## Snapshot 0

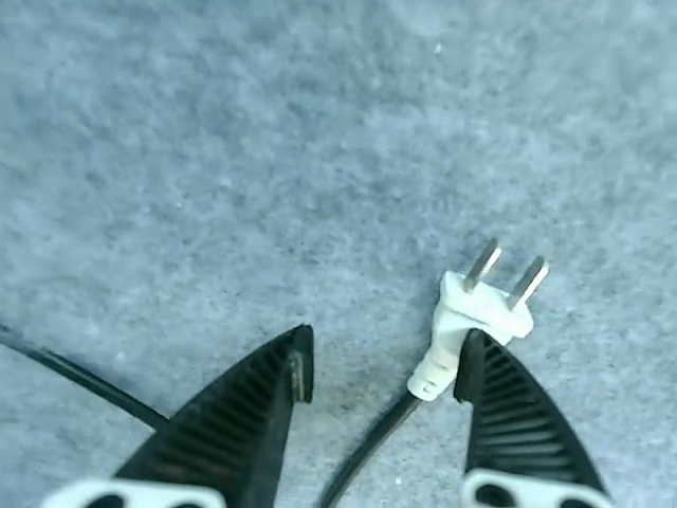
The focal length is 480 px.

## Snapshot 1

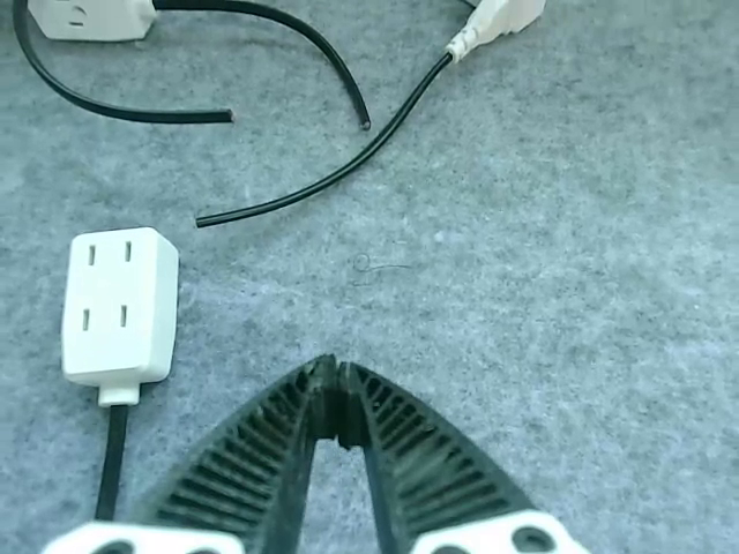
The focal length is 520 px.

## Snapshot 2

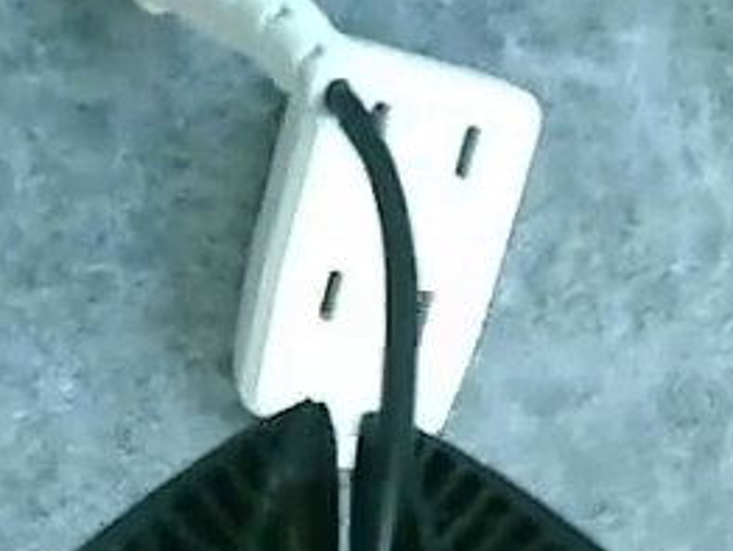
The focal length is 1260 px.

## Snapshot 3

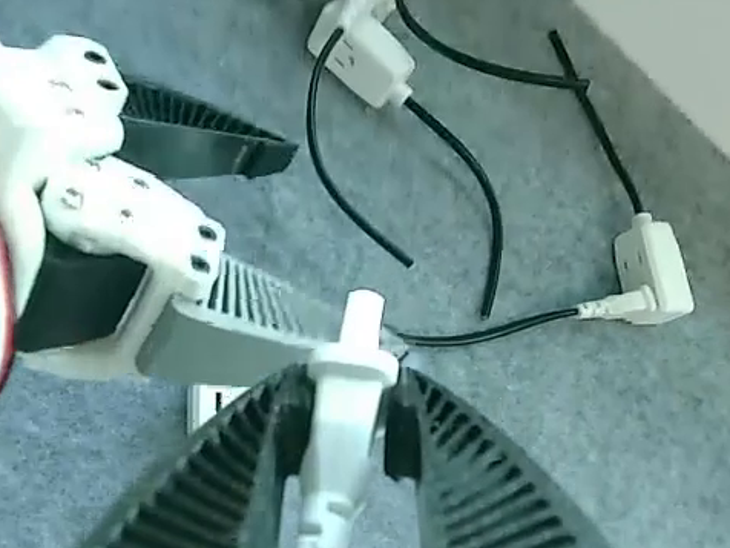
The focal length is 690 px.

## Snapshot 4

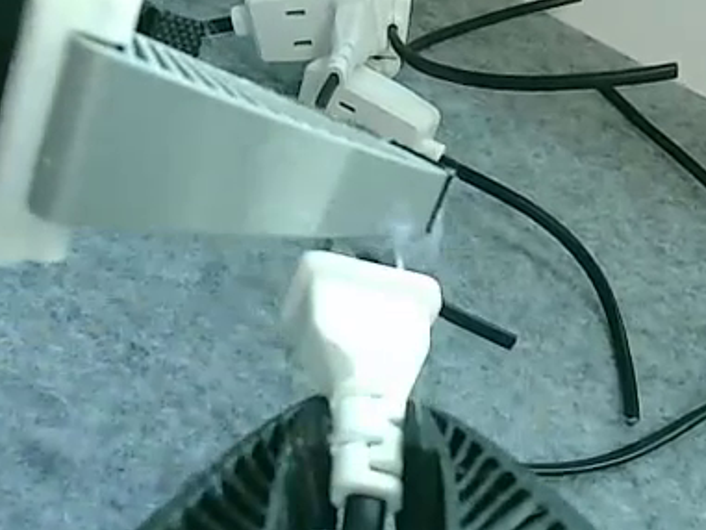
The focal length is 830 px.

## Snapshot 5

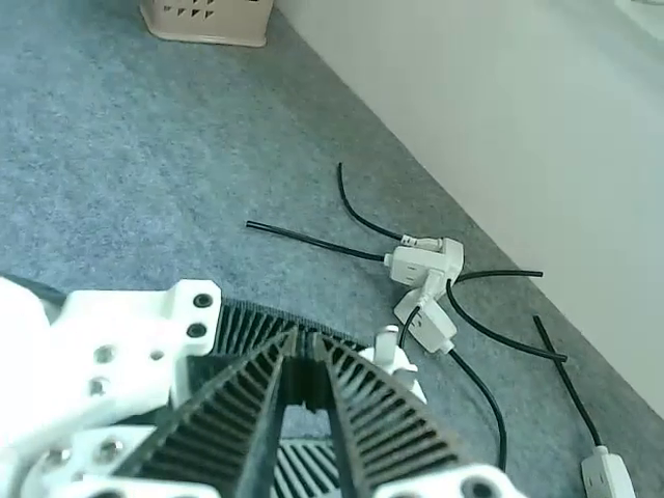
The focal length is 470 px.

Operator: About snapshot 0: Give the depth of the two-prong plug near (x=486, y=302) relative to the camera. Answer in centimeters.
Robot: ~12.2 centimeters
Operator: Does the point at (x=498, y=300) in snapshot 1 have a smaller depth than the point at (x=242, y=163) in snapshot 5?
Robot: yes
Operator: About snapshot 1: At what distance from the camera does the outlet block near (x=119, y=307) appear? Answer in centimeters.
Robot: ~16.3 centimeters
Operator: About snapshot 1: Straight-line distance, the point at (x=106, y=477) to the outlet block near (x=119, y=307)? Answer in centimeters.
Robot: ~5.1 centimeters
